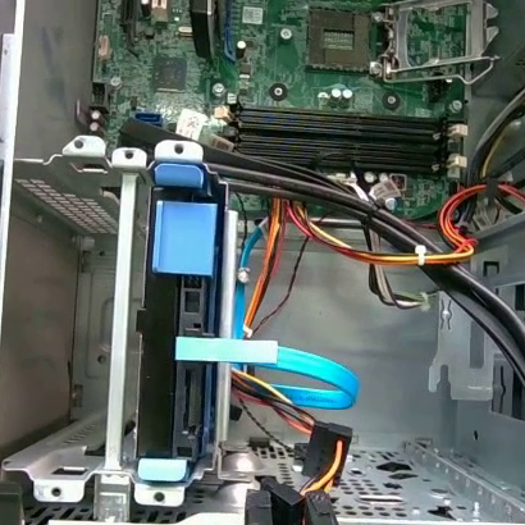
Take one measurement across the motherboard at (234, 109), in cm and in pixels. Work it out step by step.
True size ≈ 24.3 cm
Opposite edges: (91, 109), (465, 109)
Size in pixels = 465 - 91 = 374 px
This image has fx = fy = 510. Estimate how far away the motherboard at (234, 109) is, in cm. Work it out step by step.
Distance = focal length * true size / size in pixels = 510 * 24.3 / 374 = 33.1 cm
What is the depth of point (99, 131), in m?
0.316
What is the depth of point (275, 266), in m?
0.343
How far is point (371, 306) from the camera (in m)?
0.346
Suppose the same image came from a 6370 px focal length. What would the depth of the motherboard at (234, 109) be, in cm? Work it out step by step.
Distance = focal length * true size / size in pixels = 6370 * 24.3 / 374 = 413.9 cm
